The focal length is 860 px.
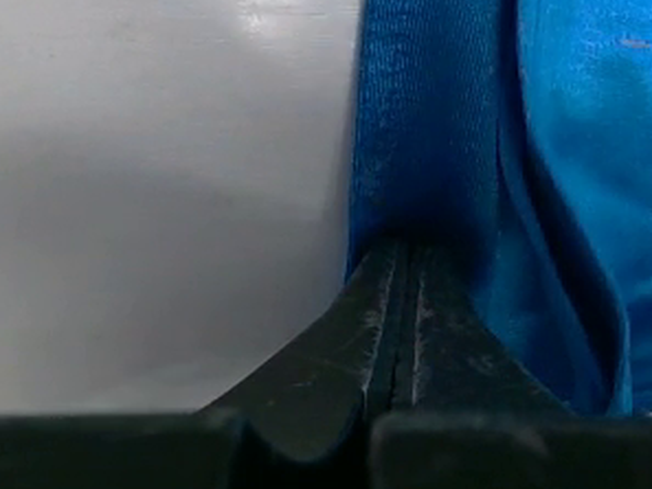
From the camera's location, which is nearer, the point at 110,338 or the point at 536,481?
the point at 536,481

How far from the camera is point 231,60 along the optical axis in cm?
12.4

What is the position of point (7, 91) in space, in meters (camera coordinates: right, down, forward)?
(-0.041, -0.020, 0.116)

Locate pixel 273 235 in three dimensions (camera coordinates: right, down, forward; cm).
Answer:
(-0.8, -0.2, 14.2)

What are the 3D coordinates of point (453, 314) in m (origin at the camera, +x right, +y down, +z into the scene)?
(0.016, 0.009, 0.107)

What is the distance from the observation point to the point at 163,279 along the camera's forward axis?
13.9 centimetres

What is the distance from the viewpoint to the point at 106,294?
0.137m

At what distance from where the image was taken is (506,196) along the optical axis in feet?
0.493

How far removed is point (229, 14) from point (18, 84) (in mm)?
29

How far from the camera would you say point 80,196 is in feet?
0.417

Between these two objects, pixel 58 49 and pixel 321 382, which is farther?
pixel 58 49

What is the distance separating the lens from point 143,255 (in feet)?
0.445

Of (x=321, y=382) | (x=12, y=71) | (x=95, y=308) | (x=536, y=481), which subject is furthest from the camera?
(x=95, y=308)

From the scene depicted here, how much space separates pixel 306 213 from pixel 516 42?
44 mm

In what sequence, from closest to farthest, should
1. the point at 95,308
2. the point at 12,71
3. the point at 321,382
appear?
the point at 321,382 < the point at 12,71 < the point at 95,308

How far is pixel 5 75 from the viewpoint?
115mm

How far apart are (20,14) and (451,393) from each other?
7.2cm

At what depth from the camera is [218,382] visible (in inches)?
6.07

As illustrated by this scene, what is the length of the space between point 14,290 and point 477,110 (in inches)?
2.94

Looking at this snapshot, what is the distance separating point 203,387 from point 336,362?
0.210 feet

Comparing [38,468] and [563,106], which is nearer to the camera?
[38,468]

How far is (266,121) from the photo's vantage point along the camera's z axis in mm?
131

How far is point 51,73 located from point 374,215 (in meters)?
0.055
